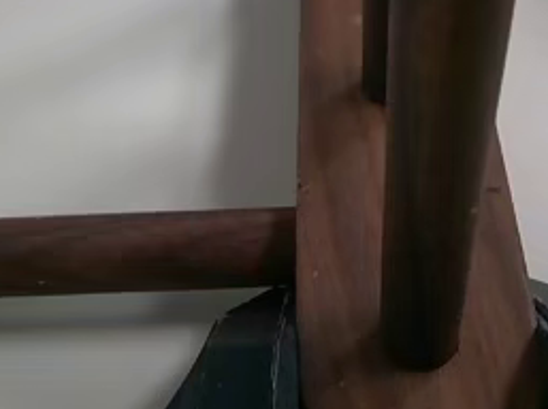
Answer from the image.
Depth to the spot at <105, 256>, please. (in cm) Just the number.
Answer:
9.8
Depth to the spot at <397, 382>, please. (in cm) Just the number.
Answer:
7.8
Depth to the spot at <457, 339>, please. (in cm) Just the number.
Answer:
7.8
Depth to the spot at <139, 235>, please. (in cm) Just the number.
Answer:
10.0
